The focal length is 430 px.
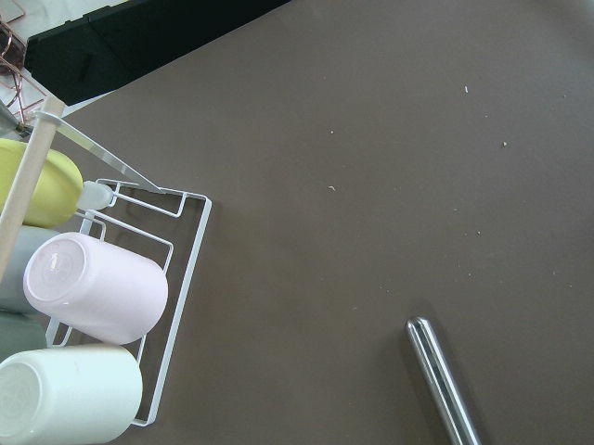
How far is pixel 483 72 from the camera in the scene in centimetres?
45.4

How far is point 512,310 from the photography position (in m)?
0.391

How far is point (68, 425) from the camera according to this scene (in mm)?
276

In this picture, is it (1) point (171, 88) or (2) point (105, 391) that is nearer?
(2) point (105, 391)

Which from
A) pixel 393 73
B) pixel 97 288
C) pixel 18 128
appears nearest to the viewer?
pixel 97 288

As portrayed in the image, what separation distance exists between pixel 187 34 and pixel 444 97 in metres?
0.316

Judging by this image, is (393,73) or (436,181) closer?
(436,181)

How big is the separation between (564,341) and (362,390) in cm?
18.3

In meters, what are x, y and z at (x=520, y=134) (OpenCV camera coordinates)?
(0.223, -0.090, 0.431)

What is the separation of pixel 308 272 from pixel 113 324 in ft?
0.605

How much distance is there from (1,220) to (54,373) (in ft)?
0.351

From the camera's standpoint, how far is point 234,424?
399 millimetres

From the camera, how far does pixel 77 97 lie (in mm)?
588

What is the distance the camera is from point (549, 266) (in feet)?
1.298

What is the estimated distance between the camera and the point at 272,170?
1.508 ft

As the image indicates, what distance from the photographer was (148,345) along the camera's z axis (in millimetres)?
429

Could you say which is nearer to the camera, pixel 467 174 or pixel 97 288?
pixel 97 288

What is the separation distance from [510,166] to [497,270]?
105mm

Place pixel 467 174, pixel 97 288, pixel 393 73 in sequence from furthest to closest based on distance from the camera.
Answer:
pixel 393 73 → pixel 467 174 → pixel 97 288

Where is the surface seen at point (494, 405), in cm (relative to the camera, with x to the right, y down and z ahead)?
(17.0, 15.7, 37.3)

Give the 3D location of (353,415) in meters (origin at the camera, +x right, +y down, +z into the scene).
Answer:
(0.050, 0.171, 0.387)

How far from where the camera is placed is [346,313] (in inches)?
16.17

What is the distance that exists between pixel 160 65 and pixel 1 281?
360 mm
